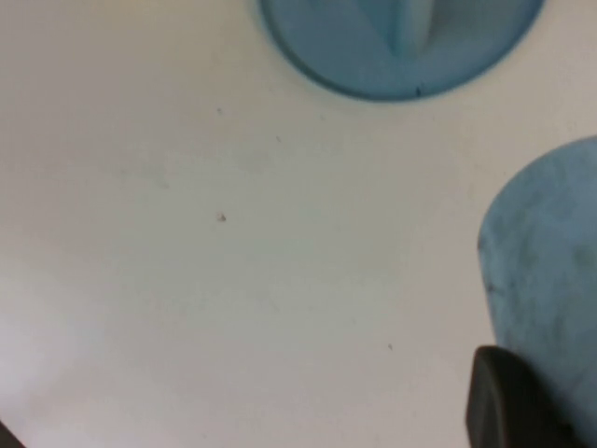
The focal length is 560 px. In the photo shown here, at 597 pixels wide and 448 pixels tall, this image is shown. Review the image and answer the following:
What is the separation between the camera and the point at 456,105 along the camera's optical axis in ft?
1.21

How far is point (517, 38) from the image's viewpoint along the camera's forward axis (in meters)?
0.37

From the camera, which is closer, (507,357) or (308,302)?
(507,357)

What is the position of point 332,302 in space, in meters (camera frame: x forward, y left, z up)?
(0.367, -0.023, -0.043)

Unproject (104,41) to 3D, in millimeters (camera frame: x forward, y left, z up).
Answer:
(407, 137, 139)

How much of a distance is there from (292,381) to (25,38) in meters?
0.31

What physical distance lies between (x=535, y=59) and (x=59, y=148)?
1.073 ft

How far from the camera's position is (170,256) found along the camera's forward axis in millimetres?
386

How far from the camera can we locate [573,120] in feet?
1.17

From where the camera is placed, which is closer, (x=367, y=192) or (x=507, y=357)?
(x=507, y=357)

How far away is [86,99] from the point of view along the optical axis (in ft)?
1.32

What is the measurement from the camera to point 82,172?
399 millimetres

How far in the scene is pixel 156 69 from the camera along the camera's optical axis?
399 millimetres

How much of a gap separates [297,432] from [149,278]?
0.464ft

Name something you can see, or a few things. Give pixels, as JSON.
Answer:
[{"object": "cup", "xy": [546, 253]}]

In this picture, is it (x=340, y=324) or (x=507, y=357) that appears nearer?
(x=507, y=357)

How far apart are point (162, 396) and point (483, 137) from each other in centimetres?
27.0

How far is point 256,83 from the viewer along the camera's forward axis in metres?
0.39
